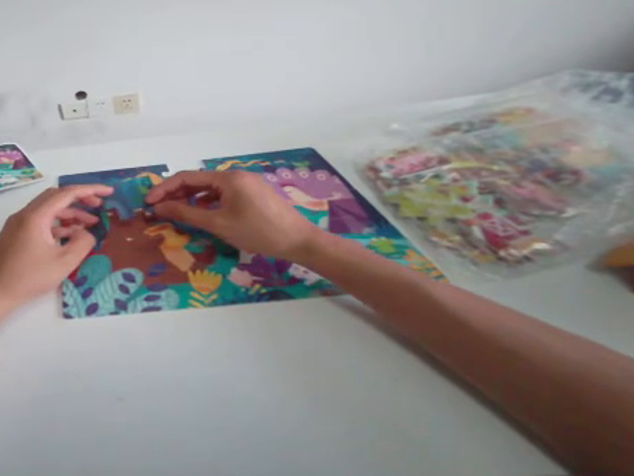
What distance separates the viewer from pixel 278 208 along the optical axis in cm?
37.8

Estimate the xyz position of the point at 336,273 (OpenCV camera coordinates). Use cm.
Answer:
(1.1, 3.3, 38.0)

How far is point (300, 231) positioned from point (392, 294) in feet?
0.242

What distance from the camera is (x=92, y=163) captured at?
1386mm

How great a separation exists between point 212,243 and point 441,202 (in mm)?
210

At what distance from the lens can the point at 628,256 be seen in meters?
0.491

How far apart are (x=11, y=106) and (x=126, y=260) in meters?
1.152

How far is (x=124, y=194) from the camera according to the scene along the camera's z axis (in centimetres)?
38.7

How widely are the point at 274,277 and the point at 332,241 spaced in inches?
3.10

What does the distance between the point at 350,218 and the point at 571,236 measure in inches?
5.66

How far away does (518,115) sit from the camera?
56.8 cm

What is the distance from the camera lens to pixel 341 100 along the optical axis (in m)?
1.616

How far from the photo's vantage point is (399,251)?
18.73 inches

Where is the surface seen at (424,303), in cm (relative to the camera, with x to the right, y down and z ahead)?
(5.8, 5.1, 36.8)

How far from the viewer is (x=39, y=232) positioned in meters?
0.302

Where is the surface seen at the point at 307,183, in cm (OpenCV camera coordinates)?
(-0.4, -7.4, 51.9)

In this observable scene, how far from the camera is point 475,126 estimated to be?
58.5cm
